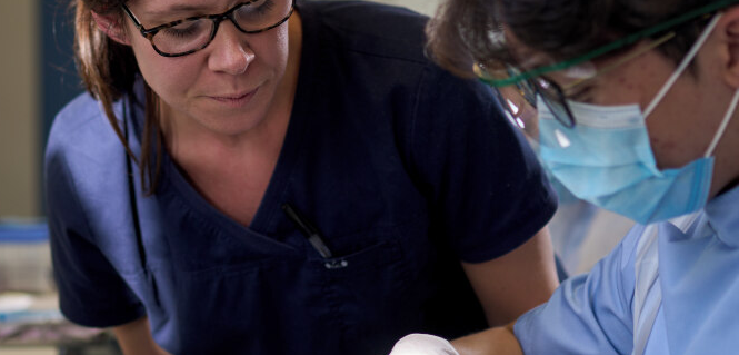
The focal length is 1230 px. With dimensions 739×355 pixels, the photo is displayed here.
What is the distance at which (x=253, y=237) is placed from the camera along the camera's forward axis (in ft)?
4.83

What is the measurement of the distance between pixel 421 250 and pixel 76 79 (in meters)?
0.53

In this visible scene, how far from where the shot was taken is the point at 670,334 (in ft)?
3.72

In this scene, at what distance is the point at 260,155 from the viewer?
1500 millimetres

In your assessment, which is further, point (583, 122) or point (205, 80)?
point (205, 80)

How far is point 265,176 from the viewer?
150 cm

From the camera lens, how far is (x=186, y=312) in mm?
1512

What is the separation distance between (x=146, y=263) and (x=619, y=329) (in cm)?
58

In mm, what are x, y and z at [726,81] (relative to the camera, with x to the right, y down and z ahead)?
(273, -74, 1021)

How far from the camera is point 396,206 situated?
1.48 m

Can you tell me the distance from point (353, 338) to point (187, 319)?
21 cm

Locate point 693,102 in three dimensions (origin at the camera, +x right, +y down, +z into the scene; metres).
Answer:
(0.25, -0.06, 1.03)

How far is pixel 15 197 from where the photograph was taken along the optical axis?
6.06 m

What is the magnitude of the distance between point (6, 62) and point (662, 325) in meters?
5.41

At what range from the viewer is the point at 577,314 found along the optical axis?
1320mm

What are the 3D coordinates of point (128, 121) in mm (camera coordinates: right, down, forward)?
(-300, -70, 1521)

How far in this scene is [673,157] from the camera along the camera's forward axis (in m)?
1.05

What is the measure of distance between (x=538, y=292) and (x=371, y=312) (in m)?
0.20

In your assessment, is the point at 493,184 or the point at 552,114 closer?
the point at 552,114

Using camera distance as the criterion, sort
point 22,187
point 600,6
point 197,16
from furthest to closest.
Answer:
point 22,187
point 197,16
point 600,6

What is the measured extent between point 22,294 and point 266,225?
50.5 inches

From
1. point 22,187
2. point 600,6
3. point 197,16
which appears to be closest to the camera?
point 600,6

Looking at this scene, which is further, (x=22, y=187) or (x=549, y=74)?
(x=22, y=187)
